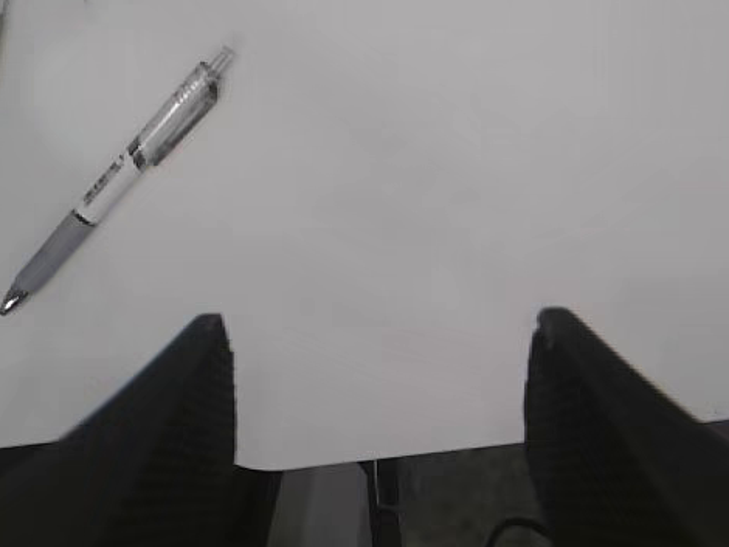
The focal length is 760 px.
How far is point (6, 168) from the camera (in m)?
0.334
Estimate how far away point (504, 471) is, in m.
1.143
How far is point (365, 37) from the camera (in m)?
0.336
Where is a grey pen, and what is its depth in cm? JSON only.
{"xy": [118, 180], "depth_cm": 32.7}
